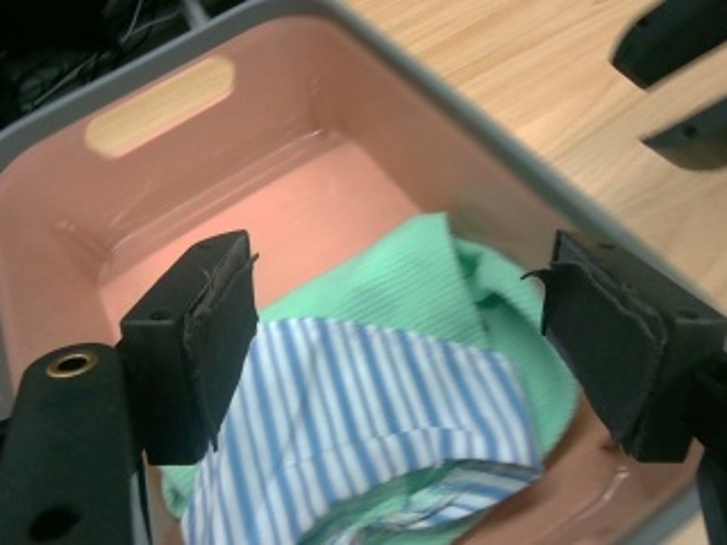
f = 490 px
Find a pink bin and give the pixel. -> x=30, y=194
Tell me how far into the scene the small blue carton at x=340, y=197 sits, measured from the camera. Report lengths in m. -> not found
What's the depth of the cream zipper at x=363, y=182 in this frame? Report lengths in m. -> no cream zipper visible
